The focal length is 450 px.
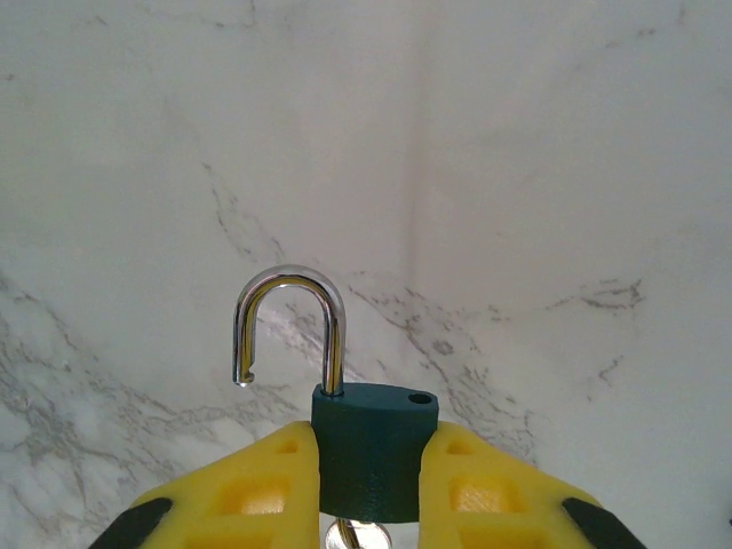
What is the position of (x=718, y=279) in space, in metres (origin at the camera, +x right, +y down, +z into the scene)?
(0.082, 0.000, 0.103)

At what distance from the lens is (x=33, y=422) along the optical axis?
174 mm

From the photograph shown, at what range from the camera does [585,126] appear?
0.340 feet

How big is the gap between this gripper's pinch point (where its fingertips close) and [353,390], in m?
0.013

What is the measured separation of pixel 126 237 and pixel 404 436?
0.367 ft

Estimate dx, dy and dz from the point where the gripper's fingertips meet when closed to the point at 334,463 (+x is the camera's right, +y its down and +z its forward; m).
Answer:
(-0.007, -0.001, -0.007)

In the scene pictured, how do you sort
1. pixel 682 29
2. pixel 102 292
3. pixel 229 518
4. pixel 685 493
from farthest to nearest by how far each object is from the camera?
1. pixel 102 292
2. pixel 685 493
3. pixel 682 29
4. pixel 229 518

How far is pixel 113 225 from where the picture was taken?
14.5 cm

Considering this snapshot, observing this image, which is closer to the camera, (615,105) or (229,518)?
(229,518)

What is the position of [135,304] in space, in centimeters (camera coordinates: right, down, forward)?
(-7.7, 0.9, 14.9)

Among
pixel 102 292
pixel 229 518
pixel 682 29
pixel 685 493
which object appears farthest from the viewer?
pixel 102 292

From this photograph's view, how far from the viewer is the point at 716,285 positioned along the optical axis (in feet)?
0.340

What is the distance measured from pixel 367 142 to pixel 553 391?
0.082 m

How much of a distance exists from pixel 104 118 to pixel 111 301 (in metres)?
0.059

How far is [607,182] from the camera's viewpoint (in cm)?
10.5

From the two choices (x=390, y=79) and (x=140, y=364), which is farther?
(x=140, y=364)

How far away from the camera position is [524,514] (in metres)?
0.060

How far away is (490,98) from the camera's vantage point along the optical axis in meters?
0.108

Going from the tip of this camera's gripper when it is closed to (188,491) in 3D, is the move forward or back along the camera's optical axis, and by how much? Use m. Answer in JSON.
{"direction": "back", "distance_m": 0.027}

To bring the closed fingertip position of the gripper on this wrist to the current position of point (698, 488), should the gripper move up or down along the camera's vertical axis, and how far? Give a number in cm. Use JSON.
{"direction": "down", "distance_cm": 1.8}

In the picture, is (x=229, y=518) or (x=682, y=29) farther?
(x=682, y=29)

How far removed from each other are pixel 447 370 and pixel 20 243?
0.501 ft

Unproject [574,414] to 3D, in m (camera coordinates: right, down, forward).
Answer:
(0.055, 0.036, 0.119)

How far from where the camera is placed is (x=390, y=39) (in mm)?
111

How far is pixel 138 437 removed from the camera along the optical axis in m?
0.161

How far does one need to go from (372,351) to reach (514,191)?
58 mm

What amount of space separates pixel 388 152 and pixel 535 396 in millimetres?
76
